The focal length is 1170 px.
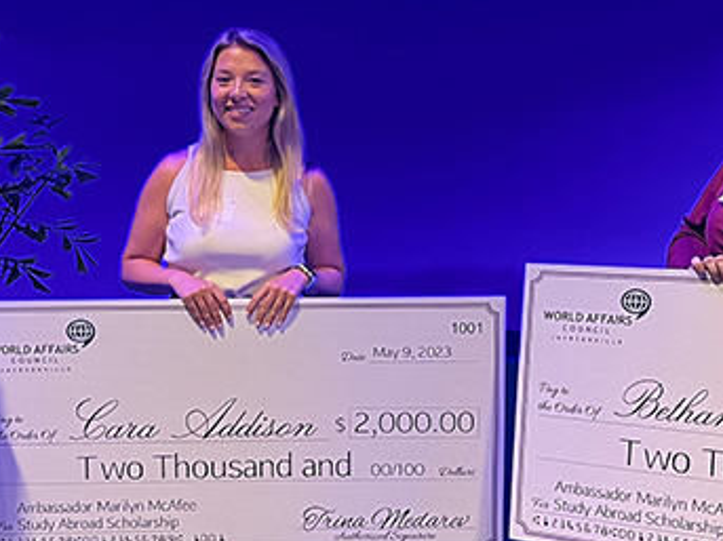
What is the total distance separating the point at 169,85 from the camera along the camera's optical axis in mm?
4109

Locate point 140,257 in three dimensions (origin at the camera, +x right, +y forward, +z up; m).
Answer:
(-0.44, 2.33, 0.02)

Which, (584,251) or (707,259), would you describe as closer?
(707,259)

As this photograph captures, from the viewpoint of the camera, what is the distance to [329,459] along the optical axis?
2.27 meters

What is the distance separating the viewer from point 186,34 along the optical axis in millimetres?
4141

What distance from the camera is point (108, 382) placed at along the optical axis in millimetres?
2203

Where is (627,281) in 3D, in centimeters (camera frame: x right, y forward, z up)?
(46, 213, -2)

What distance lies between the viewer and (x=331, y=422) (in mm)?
2270

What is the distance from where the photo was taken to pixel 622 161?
14.9 feet

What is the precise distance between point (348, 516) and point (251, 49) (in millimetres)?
916

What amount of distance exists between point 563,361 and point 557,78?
257cm

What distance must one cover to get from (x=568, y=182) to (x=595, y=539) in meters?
2.59

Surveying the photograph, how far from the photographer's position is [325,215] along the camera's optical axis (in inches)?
93.2

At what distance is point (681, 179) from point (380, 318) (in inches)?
100.0

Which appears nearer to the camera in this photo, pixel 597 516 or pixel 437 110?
pixel 597 516

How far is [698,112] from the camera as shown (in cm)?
447

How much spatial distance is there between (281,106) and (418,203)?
7.43 feet

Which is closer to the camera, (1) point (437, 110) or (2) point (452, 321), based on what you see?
(2) point (452, 321)

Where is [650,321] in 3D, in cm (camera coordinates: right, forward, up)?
(50, 211, -9)

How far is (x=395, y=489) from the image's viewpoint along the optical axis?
229 cm

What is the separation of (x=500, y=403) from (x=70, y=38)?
2.30 metres
